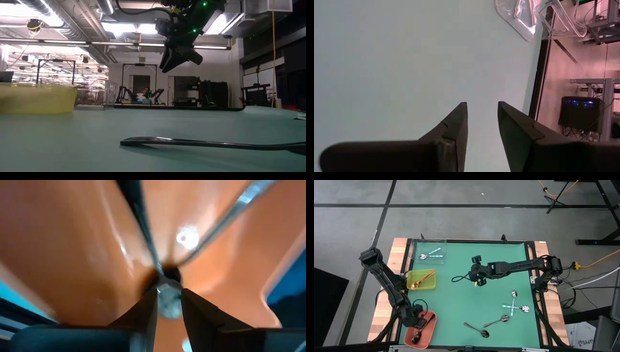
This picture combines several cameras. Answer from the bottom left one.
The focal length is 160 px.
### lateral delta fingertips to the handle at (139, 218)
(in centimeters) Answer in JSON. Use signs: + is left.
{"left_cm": 2.2}

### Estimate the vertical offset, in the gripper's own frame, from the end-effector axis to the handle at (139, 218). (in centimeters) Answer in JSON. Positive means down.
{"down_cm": -5.0}

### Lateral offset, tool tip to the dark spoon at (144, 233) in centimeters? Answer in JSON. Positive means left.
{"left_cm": 1.9}

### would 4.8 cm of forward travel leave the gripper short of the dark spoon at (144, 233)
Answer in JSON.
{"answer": false}

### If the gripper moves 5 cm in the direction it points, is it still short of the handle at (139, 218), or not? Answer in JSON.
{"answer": false}

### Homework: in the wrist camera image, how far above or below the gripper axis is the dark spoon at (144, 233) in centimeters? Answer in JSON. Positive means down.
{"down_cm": -3.8}

